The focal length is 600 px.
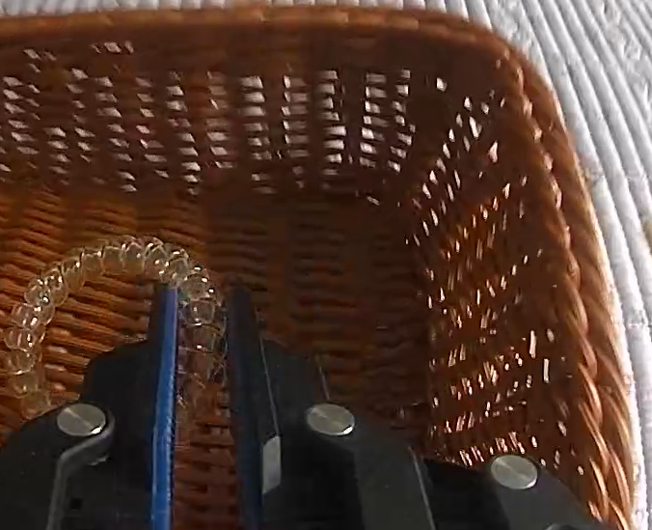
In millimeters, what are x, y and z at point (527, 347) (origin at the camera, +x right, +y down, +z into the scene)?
(47, 20, 133)

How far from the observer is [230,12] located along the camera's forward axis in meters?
0.16

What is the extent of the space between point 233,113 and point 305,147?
0.98 inches

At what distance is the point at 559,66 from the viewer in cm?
25.2

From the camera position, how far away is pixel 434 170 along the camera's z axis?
0.18 m

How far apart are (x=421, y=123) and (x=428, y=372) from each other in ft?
0.24

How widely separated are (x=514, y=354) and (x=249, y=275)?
8.3cm

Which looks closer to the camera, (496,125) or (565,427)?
(565,427)

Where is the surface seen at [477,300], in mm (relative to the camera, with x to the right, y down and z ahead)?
(41, 10, 156)

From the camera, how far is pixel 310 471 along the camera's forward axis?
0.273 feet

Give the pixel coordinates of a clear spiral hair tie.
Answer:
(100, 269)

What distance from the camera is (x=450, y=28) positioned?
158 mm

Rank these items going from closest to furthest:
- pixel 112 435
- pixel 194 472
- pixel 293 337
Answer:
pixel 112 435 < pixel 194 472 < pixel 293 337

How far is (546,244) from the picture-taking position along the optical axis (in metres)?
0.13

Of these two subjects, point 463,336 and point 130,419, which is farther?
point 463,336

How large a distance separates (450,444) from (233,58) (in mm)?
123

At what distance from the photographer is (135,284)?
0.574ft

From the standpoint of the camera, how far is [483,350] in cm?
15.0
